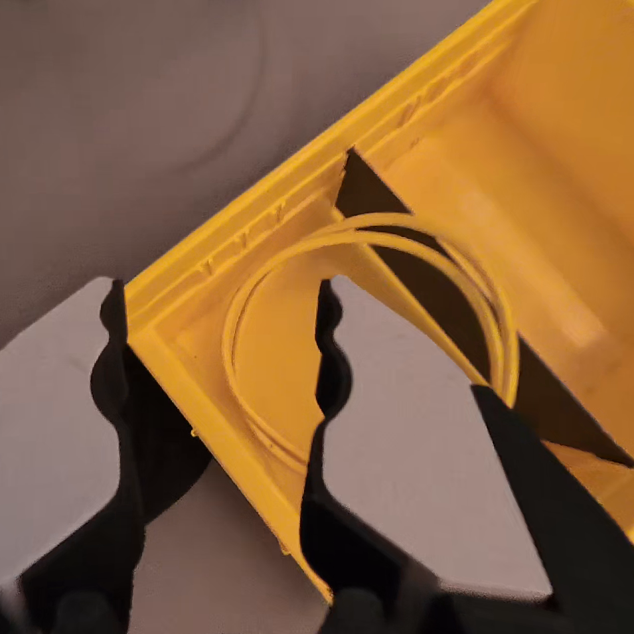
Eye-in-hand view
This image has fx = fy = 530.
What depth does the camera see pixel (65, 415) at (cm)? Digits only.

8.1

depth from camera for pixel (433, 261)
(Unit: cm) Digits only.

27.1

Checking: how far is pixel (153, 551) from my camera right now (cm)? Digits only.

30.5

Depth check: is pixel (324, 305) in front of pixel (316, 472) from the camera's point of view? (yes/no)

no

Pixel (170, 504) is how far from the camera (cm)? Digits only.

30.2

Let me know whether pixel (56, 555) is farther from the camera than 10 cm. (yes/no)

no

